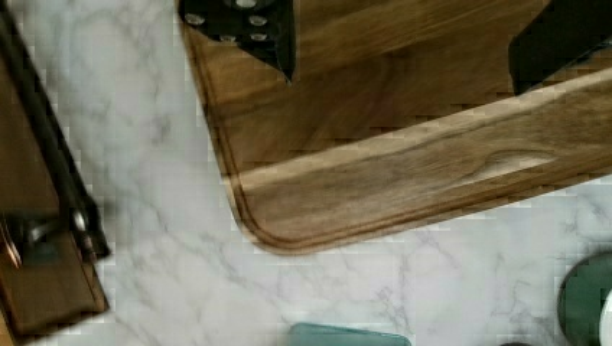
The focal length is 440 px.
Q: Tell me the distance from the viewpoint to the surface at 146,299. I need it in inches.
A: Seen from the camera, the surface at 146,299 lies at a depth of 16.9 inches.
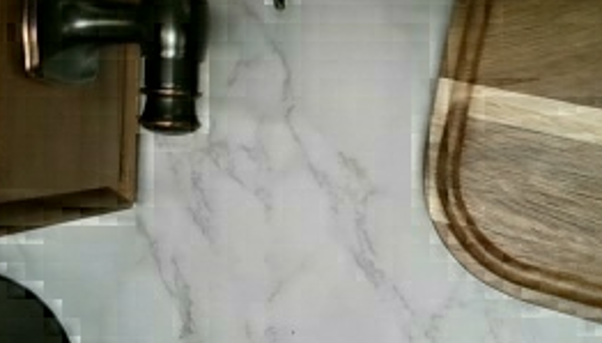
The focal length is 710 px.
Q: Tell me the distance from the viewpoint to the surface at 49,164. I need it in inches.
A: Seen from the camera, the surface at 49,164 lies at a depth of 11.5 inches.
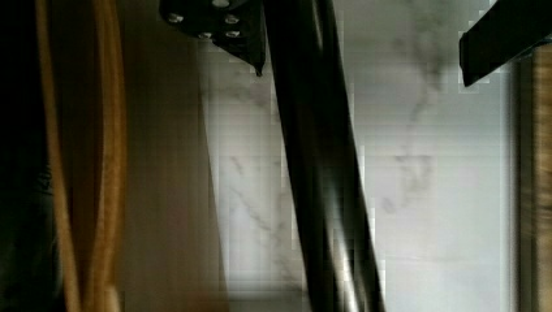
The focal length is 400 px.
Q: Tell me the distance from the viewpoint to the surface at 389,195. I need it in inches.
A: Seen from the camera, the surface at 389,195 lies at a depth of 7.6 inches.
